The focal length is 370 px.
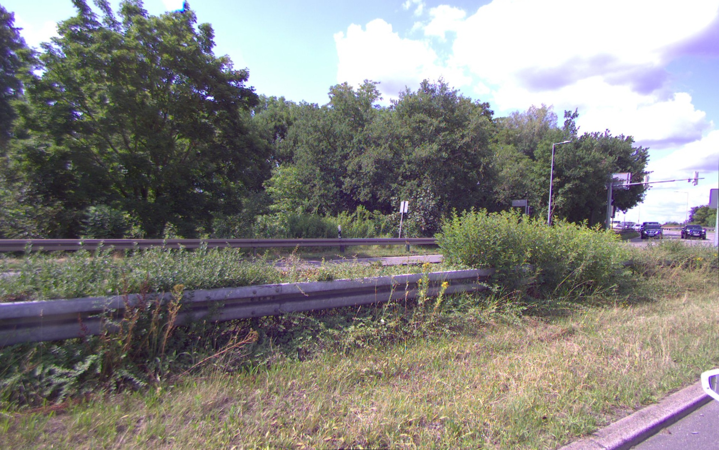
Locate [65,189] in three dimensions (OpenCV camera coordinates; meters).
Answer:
(-11.03, -1.36, 13.69)

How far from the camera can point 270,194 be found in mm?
34171

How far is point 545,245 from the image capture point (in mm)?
5911

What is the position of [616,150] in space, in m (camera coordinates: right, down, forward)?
(29.38, -8.61, 42.60)

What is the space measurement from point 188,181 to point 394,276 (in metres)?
14.2

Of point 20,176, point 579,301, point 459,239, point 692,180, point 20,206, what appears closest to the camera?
point 459,239

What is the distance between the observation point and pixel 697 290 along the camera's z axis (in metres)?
7.31

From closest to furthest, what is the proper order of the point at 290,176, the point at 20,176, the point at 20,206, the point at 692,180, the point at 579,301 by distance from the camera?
the point at 579,301 → the point at 20,176 → the point at 20,206 → the point at 290,176 → the point at 692,180

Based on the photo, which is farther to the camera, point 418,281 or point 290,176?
point 290,176

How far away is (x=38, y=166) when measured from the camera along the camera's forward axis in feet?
42.7

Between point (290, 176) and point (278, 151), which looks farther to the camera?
point (278, 151)

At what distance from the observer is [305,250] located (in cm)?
1587

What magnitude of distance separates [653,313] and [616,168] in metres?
45.0

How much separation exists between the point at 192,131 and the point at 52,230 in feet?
19.9

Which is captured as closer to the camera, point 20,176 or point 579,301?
point 579,301

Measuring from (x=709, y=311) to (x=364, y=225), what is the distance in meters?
14.7

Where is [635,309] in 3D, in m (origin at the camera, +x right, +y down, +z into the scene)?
(4.20, 1.21, 5.67)

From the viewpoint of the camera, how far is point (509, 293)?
17.0 feet

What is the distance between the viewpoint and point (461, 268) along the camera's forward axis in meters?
4.94

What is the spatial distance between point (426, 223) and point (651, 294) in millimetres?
14822

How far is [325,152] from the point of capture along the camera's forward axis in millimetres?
33945

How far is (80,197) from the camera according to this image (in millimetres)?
13437

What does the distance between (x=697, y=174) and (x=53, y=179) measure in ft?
151
